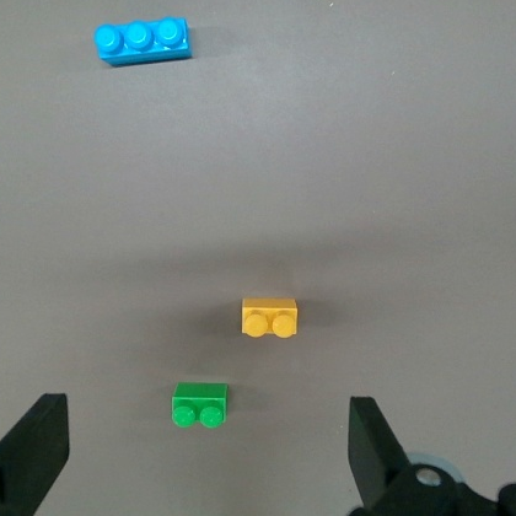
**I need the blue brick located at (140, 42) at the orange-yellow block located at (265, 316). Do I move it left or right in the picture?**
right

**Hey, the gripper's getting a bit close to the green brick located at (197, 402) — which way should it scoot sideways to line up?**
left

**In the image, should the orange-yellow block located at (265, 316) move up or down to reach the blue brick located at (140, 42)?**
up

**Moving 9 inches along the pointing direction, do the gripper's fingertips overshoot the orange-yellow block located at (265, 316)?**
no

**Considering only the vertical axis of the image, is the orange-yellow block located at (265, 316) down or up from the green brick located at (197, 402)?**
up

